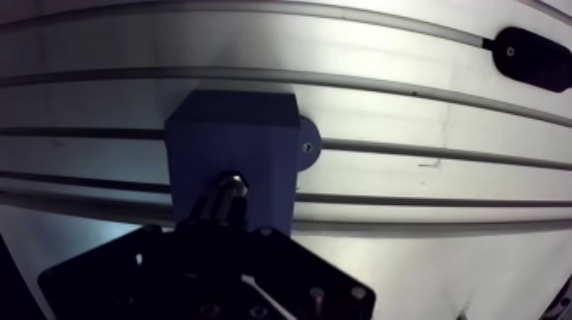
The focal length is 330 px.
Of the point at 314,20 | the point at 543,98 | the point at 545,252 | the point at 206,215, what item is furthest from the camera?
the point at 545,252

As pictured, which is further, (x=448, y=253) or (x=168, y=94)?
(x=448, y=253)

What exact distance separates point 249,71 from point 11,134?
24.7 cm

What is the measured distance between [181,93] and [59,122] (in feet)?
0.398

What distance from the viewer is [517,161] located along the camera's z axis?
26.5cm

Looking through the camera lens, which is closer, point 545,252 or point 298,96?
point 298,96

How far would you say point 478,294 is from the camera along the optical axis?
0.332 meters

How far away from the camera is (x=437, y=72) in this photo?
223 mm

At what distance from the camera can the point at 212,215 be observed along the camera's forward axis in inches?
5.73

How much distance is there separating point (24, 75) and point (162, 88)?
14.4 cm

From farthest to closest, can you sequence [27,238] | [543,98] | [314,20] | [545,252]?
[545,252] → [27,238] → [543,98] → [314,20]

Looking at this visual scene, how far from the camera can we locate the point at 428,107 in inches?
9.31

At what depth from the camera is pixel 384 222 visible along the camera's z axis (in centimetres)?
28.8

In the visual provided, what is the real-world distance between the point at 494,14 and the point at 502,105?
3.30 inches

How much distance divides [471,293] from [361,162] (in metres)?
0.240

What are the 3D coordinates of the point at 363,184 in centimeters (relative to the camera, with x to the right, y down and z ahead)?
(6.7, 1.3, 26.7)

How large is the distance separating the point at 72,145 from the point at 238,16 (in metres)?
0.181

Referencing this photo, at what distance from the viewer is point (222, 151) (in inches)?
6.92

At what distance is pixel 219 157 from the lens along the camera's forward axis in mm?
177

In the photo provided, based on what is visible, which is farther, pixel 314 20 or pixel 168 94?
pixel 168 94

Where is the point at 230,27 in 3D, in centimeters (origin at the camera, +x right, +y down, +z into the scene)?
(-3.6, -9.7, 20.8)

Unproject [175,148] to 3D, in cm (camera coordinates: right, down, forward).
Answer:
(-5.9, -1.1, 17.4)

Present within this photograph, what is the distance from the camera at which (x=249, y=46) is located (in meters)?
0.215
